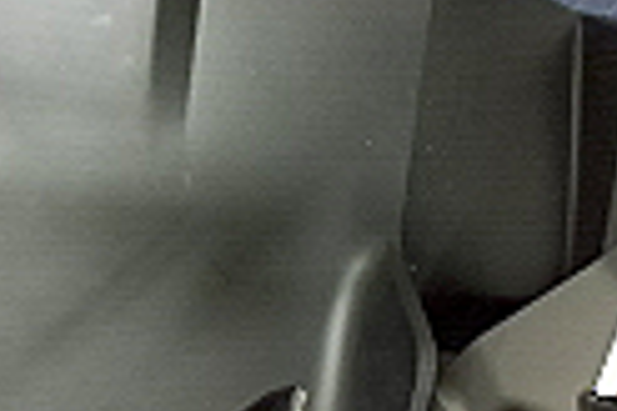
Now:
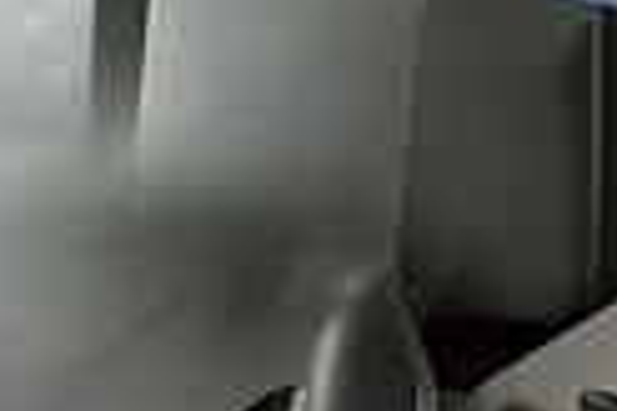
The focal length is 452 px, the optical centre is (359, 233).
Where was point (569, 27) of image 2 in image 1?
[555, 34]
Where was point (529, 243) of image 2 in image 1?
[513, 227]
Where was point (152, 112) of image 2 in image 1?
[200, 99]
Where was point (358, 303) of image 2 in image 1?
[367, 275]
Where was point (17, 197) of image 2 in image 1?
[86, 169]
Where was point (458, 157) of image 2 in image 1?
[454, 148]
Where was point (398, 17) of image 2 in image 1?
[408, 23]
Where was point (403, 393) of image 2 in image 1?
[407, 347]
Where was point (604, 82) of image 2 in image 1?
[584, 85]
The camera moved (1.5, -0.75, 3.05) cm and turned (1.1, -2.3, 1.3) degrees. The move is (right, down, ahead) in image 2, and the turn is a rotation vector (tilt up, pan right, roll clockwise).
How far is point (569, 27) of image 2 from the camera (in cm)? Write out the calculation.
Match in image 1: (555, 34)
Lens distortion: small
With the camera's turn undone = (555, 34) rotated by (-1.1, 2.3, -1.3) degrees = (571, 36)
Parallax in y = 36 - 27 = 9 px, too small to triangulate
Depth by eye ≈ 31.5 cm
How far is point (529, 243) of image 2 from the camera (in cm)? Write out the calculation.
Match in image 1: (513, 227)
Lens distortion: small
With the camera's turn undone = (513, 227) rotated by (-1.1, 2.3, -1.3) degrees = (533, 232)
Parallax in y = 232 - 243 = -11 px
Pixels from centre = 232 - 233 = -1 px
Depth = (focal length * move down - pixels from centre * move ahead) / parallax = (452 * (-0.75) - (-1) * 3.05) / (-11) = (-339 - (-3.05)) / (-11) = -335.95 / (-11) = 30.5 cm
